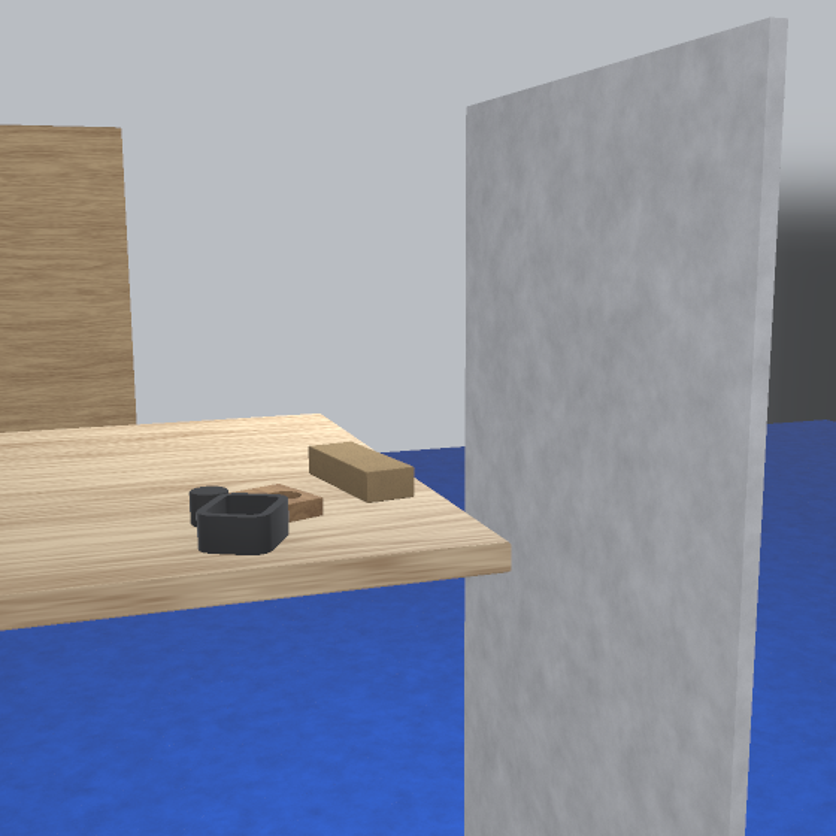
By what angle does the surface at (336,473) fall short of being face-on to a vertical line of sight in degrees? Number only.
90
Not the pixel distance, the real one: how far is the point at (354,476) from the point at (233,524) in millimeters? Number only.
230
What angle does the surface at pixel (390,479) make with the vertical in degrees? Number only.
0
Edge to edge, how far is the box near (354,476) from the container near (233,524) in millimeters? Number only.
128
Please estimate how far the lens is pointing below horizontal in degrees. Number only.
10
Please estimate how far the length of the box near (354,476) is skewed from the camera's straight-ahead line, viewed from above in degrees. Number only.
28
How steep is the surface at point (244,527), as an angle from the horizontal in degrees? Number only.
90
